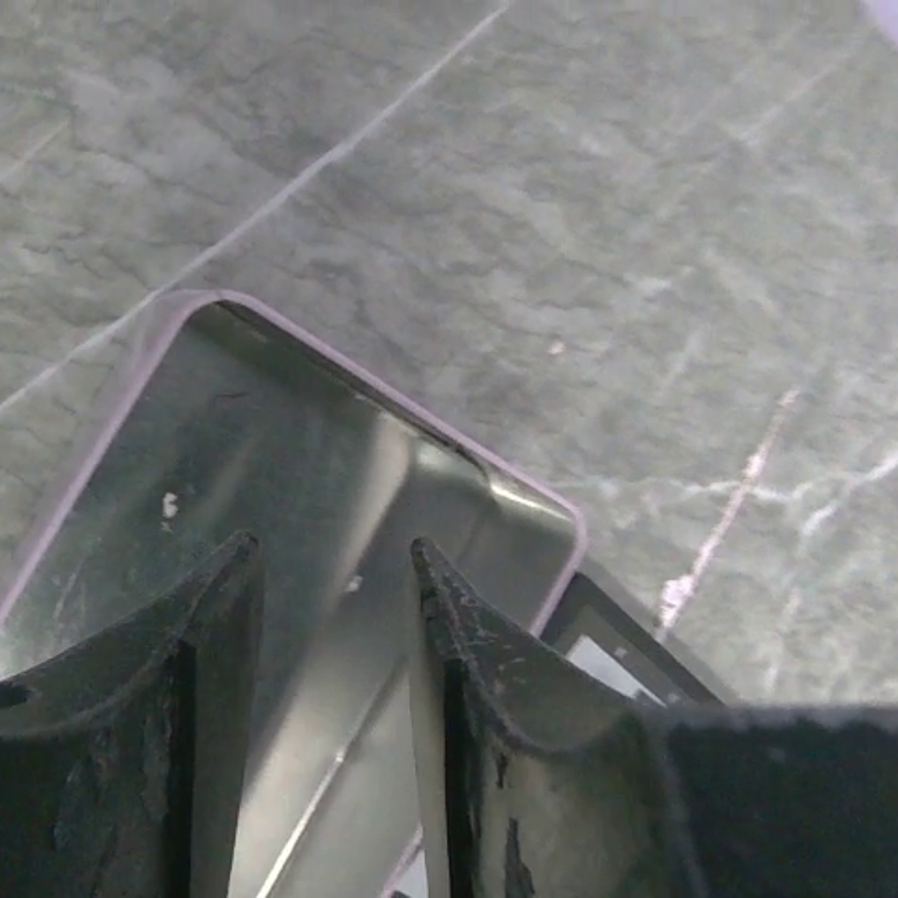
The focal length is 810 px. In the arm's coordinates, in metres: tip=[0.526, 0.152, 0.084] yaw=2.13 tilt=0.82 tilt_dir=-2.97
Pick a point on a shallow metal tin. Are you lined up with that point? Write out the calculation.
Shallow metal tin: at (255, 438)
Where the gripper would land if lowered straight down: (240, 481)
Error right in the picture ≈ 0.004 m
Error up in the picture ≈ 0.012 m
Picture right, in the arm's axes = (cos(yaw), sin(yaw)) = (cos(2.13), sin(2.13)) = (-0.531, 0.848)
Picture up, in the arm's axes = (-sin(yaw), cos(yaw)) = (-0.848, -0.531)
Move = error right * picture right + error up * picture up = 0.004 * (-0.531, 0.848) + 0.012 * (-0.848, -0.531) = (-0.012, -0.003) m
Target = tip + move = (0.526, 0.152) + (-0.012, -0.003) = (0.514, 0.149) m
Distance to move = sqrt((-0.012)^2 + (-0.003)^2) = 0.012 m
Lined up (within 0.02 m)? 0.012 < 0.02, so yes
